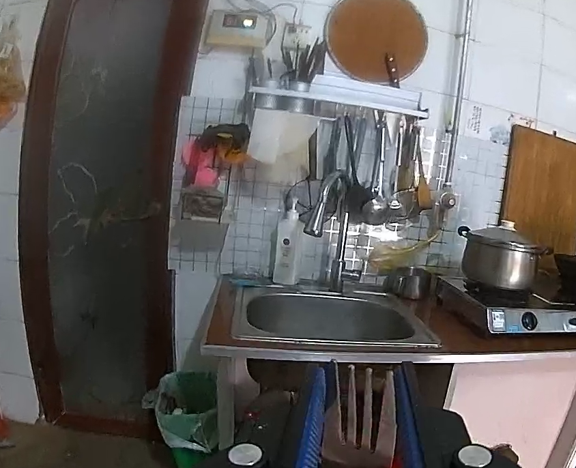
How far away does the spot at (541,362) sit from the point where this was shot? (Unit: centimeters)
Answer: Approx. 103 cm.
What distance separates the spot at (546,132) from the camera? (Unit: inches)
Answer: Approx. 57 in.
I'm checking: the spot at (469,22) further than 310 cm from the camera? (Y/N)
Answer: N.
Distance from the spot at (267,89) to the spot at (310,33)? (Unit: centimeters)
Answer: Approx. 27 cm.
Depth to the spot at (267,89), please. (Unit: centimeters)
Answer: Approx. 127 cm.
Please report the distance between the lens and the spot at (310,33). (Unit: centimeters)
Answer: Approx. 132 cm.
